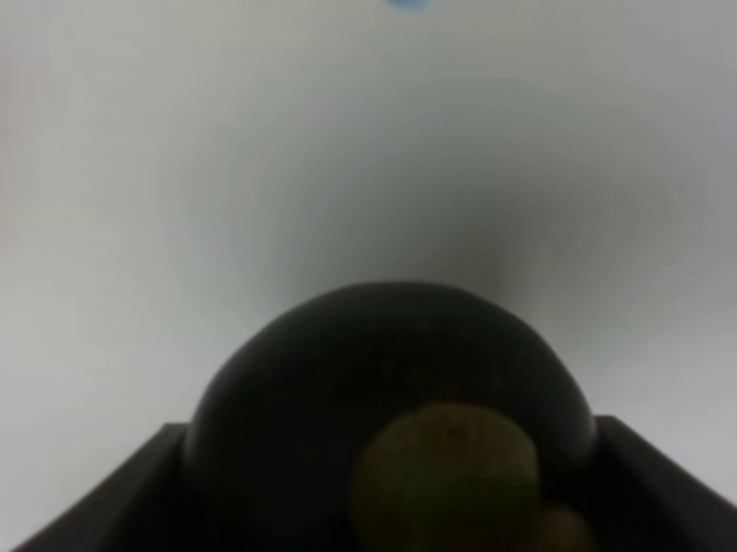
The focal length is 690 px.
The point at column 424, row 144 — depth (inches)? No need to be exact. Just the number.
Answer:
6
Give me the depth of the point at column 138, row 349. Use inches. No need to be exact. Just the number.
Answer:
6
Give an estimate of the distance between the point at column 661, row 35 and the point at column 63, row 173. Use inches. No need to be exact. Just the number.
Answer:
5
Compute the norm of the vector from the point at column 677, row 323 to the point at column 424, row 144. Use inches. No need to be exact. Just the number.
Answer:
3
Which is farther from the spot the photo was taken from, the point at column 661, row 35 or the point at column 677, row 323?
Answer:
point at column 677, row 323
